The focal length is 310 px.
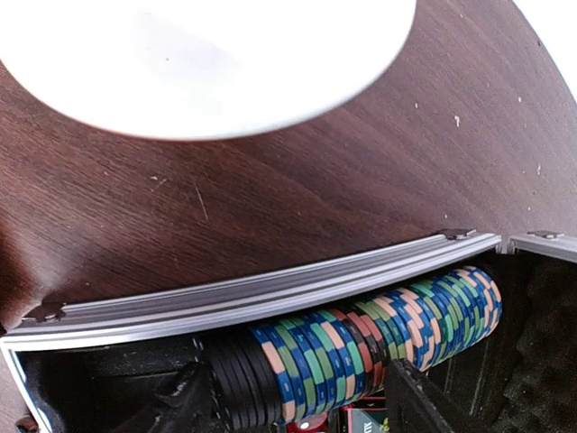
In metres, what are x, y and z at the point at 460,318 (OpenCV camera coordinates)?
(0.066, 0.041, 0.103)

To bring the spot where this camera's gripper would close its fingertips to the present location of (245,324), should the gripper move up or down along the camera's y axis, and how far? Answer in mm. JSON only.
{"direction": "up", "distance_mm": 20}

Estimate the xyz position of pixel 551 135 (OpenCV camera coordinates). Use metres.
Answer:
(0.227, -0.069, 0.195)

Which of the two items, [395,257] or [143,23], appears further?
[395,257]

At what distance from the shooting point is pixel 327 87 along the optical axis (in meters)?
0.062

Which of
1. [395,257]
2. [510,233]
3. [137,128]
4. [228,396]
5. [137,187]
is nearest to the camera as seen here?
[137,128]

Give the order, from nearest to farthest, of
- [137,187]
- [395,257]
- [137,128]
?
[137,128] < [137,187] < [395,257]

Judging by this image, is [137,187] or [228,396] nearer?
[228,396]

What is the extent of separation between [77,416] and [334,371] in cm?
9.2

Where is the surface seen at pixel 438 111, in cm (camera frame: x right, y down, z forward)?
(7.7, -5.4, 14.3)

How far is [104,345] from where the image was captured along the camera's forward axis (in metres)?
0.074

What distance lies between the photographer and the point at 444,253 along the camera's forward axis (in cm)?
11.3

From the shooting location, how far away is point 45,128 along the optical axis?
8.5 centimetres

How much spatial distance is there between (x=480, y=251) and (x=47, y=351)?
16.9 cm

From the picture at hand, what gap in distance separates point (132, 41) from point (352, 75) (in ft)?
0.269

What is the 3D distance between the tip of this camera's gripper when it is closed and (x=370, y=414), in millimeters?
73

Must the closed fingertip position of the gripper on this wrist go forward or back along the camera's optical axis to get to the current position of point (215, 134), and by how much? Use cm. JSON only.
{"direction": "back", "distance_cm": 3.8}

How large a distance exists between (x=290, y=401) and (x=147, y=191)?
86 mm

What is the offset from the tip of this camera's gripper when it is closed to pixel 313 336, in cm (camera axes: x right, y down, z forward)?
(0.5, -1.7, -0.1)

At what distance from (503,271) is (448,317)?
4.5 cm

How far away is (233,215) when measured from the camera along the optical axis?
0.371 feet

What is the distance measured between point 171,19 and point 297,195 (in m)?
0.085

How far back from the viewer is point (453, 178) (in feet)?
0.493

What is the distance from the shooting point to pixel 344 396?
0.088m

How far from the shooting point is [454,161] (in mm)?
150

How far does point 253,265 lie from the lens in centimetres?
11.8

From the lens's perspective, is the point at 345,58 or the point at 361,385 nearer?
the point at 345,58
